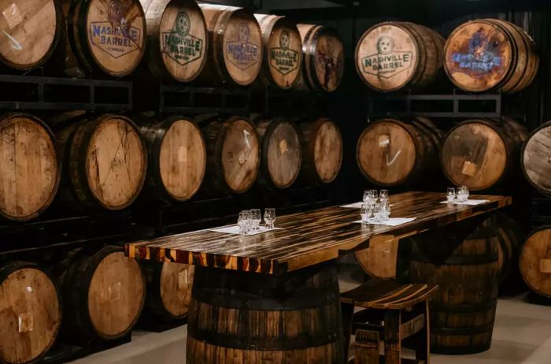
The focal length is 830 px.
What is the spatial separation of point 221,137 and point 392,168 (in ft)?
7.16

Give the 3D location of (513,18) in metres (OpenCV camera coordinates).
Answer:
(2.54, -1.74, 8.86)

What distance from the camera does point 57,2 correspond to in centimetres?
552

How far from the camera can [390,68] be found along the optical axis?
27.9 ft

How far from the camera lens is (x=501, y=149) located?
312 inches

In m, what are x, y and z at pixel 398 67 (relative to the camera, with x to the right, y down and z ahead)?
(1.25, -1.17, 8.45)

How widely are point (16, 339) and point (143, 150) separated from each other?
1.71m

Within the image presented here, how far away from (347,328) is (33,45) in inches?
106

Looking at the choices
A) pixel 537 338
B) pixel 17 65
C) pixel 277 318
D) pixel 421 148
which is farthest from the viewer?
pixel 421 148

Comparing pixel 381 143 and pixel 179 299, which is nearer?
pixel 179 299

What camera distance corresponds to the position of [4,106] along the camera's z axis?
5.39m

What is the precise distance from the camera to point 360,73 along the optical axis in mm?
8695

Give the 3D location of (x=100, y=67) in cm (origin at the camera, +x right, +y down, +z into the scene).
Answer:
(-125, -82, 592)

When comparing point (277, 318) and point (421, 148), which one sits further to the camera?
point (421, 148)

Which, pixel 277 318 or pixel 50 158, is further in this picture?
pixel 50 158

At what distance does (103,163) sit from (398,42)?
12.2ft

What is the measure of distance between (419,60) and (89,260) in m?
4.05

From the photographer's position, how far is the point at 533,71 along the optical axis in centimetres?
838

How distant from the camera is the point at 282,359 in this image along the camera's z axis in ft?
12.7

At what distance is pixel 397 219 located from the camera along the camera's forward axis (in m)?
5.23

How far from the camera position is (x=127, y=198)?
6195 millimetres

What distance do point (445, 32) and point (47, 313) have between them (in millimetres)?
5750

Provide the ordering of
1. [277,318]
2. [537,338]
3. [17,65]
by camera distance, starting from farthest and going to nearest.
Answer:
[537,338]
[17,65]
[277,318]
